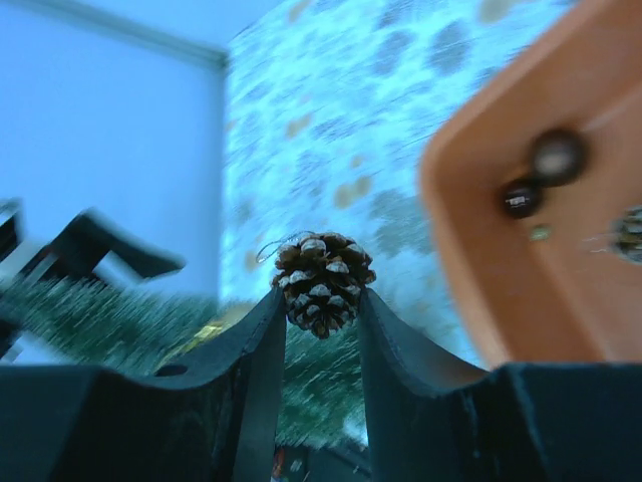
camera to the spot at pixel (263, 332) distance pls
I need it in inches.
about 3.8 in
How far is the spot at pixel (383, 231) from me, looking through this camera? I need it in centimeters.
about 51.4 cm
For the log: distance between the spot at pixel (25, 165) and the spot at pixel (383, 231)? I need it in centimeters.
about 65.4 cm
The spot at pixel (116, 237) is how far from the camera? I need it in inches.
about 17.1 in
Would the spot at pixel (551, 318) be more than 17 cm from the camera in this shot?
yes
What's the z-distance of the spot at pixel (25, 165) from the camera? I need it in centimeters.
about 69.8 cm
